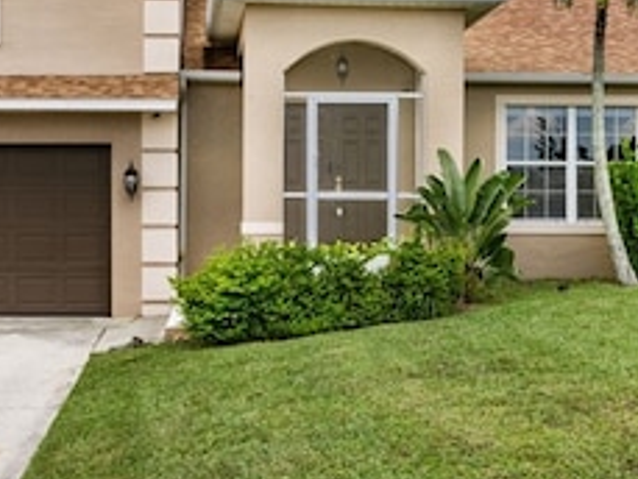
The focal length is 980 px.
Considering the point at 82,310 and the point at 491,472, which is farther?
the point at 82,310

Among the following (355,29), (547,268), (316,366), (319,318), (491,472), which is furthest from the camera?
(547,268)

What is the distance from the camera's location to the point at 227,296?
9.76 m

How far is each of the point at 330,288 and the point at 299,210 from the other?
3378mm

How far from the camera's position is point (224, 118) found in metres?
13.8

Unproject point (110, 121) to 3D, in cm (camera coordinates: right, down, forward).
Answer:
(-278, -157, 1288)

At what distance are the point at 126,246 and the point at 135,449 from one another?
6900 mm

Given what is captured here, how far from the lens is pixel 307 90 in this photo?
13417 mm

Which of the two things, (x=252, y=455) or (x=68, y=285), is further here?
(x=68, y=285)

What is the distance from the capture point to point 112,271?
12991 millimetres

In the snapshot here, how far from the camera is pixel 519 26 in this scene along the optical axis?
16.1 metres

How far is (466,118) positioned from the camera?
14.5 meters

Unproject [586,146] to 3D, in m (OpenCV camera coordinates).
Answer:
(3.96, -1.40, 14.84)

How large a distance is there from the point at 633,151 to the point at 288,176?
16.4 feet

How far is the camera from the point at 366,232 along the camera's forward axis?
44.2 ft

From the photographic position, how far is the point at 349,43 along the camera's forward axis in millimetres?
12521

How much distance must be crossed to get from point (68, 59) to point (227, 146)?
2.47m

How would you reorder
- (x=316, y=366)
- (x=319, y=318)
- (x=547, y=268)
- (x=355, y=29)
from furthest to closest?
(x=547, y=268), (x=355, y=29), (x=319, y=318), (x=316, y=366)

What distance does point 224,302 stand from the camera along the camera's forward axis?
9.74 m

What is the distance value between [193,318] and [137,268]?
342cm

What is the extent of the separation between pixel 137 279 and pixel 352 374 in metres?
6.14

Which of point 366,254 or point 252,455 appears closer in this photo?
point 252,455

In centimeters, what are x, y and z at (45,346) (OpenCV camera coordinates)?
(-300, 117, 1063)
